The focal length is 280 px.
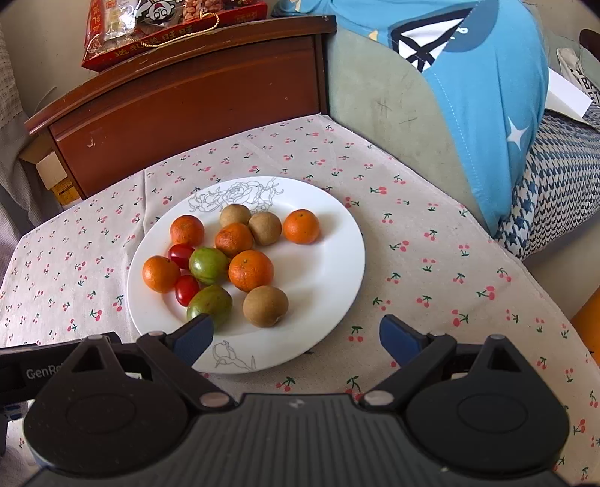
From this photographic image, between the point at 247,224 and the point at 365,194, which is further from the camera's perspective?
the point at 365,194

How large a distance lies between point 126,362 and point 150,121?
37.3 centimetres

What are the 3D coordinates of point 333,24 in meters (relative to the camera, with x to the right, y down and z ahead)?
(0.053, -0.328, 0.300)

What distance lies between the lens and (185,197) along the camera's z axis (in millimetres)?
296

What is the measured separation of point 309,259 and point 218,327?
8.8cm

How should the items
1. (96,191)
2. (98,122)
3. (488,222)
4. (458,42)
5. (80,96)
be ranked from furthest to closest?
(96,191), (98,122), (80,96), (488,222), (458,42)

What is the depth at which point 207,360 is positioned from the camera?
162mm

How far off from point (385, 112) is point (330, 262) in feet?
0.666

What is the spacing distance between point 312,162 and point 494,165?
8.02 inches

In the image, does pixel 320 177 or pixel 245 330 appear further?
pixel 320 177

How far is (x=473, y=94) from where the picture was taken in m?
0.161

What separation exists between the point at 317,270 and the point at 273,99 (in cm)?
30.0

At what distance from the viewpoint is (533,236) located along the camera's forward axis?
0.255 m

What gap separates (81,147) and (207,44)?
24.1 cm

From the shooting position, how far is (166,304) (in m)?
0.201

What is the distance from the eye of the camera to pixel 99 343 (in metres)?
0.072

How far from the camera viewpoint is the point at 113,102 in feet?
0.941

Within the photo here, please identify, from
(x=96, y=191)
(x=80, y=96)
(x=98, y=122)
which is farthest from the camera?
(x=96, y=191)

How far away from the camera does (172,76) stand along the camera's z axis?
11.71 inches

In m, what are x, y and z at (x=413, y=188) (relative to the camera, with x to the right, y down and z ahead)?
(0.119, -0.065, 0.263)

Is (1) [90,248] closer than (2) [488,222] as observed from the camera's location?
No

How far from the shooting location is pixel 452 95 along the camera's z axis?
180mm

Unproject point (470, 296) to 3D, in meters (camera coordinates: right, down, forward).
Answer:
(0.133, 0.033, 0.182)
